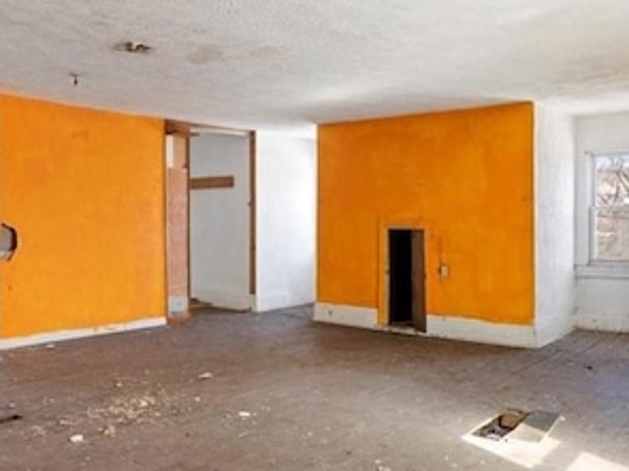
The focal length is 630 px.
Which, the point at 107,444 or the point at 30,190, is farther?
the point at 30,190

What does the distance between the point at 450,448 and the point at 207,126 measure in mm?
5761

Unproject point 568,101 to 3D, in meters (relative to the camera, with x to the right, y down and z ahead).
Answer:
(2.66, -1.42, 6.59)

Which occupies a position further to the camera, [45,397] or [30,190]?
[30,190]

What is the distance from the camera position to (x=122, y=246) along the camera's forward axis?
7376 mm

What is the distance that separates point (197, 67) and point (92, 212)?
9.27ft

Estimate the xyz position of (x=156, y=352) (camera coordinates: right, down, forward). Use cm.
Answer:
(-156, 115, 620)

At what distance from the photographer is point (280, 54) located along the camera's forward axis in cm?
463

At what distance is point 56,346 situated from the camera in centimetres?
650

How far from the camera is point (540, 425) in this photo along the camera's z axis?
406cm

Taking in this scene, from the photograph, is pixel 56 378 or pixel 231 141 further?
pixel 231 141

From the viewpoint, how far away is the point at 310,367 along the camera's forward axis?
5.66 meters

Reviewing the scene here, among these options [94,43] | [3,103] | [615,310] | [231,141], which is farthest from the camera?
[231,141]

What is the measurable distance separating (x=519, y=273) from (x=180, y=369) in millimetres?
3582

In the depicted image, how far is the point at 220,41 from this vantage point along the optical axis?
4273mm

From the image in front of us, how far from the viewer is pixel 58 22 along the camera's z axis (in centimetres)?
385

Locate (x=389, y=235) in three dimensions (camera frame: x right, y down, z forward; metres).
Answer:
(0.91, -0.01, 7.75)

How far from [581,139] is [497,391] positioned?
13.5 ft

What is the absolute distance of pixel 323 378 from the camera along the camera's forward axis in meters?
5.27

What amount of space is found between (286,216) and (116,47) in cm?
537

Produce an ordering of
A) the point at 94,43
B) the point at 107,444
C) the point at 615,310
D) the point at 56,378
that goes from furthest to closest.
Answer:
the point at 615,310 → the point at 56,378 → the point at 94,43 → the point at 107,444

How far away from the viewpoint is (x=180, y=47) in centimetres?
442

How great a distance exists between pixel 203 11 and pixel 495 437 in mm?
3072
